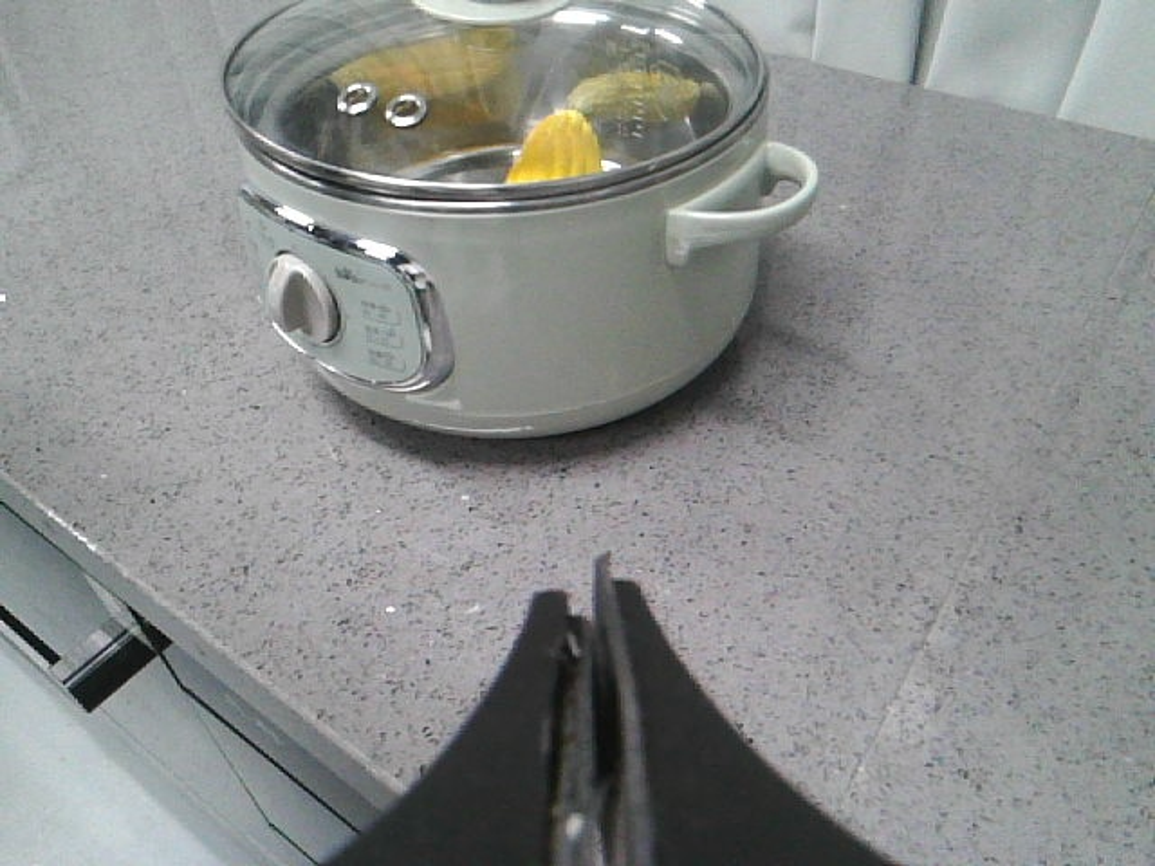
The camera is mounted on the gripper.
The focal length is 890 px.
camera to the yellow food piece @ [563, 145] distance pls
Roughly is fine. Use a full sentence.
The yellow food piece @ [563, 145] lies at roughly 45 cm from the camera.
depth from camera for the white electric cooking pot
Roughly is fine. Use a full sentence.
The range from the camera to the white electric cooking pot is 32 cm.
